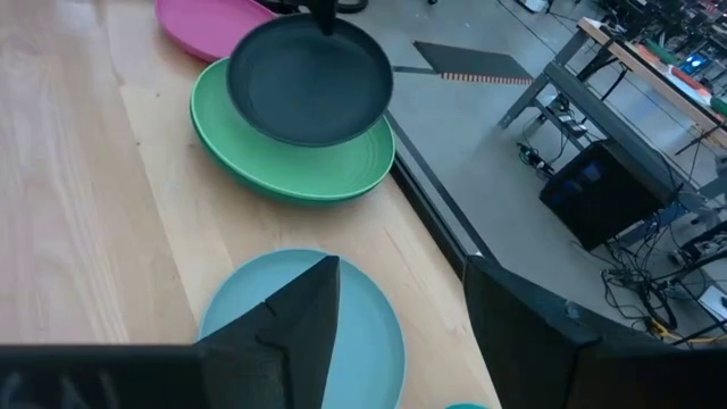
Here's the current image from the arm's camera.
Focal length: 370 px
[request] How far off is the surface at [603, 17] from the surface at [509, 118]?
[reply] 0.85 meters
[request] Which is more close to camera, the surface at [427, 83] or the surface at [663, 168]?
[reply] the surface at [663, 168]
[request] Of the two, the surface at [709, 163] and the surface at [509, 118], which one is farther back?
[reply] the surface at [509, 118]
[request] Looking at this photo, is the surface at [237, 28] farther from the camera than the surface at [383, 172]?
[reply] yes
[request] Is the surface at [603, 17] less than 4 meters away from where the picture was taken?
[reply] yes
